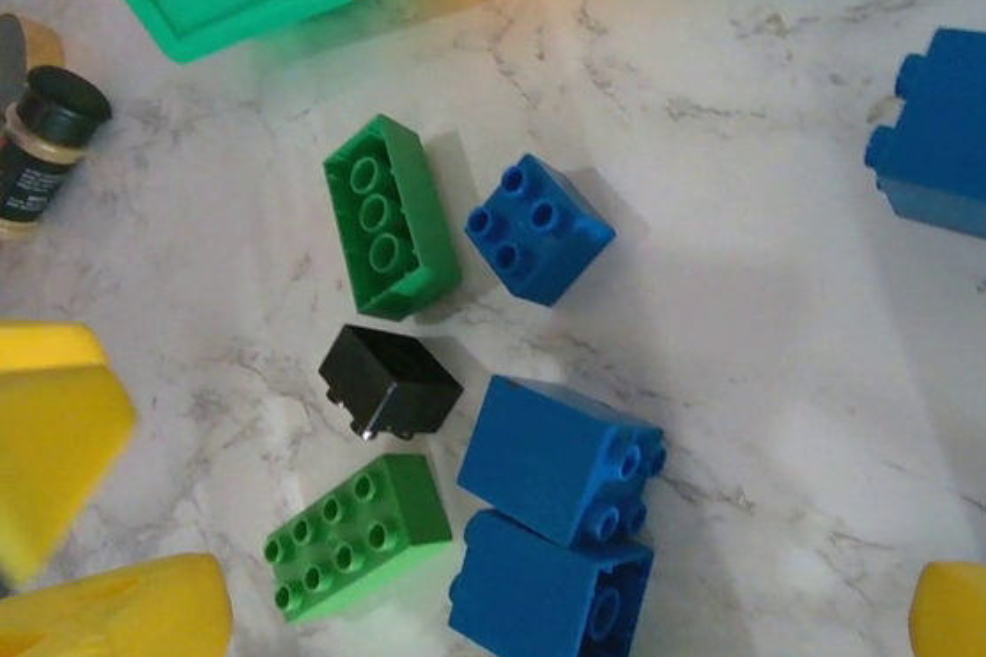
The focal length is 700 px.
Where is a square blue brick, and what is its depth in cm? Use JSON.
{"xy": [556, 611], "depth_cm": 16.3}
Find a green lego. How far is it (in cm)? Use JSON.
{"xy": [379, 523], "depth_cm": 20.9}
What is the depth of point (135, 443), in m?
0.336
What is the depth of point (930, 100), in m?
0.136
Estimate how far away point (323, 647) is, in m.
0.246
